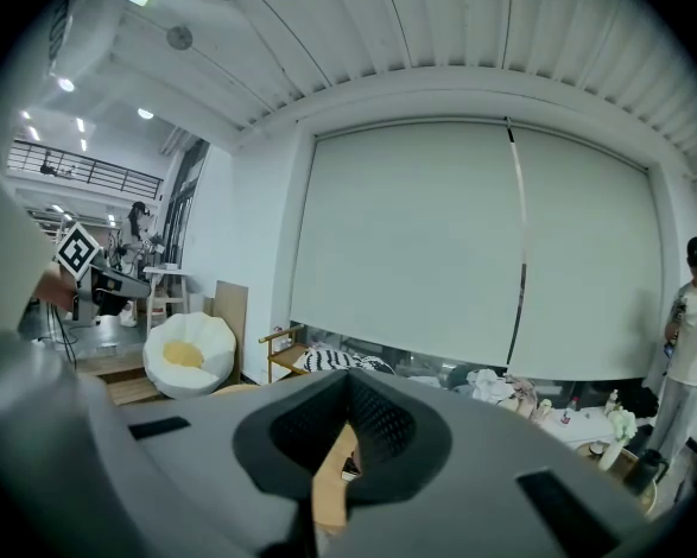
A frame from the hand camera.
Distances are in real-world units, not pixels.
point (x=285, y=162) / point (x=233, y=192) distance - 83 centimetres
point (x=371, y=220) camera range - 129 centimetres
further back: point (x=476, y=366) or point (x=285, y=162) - Point (x=285, y=162)
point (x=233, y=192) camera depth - 177 centimetres
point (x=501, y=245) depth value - 92 centimetres
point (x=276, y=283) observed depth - 143 centimetres
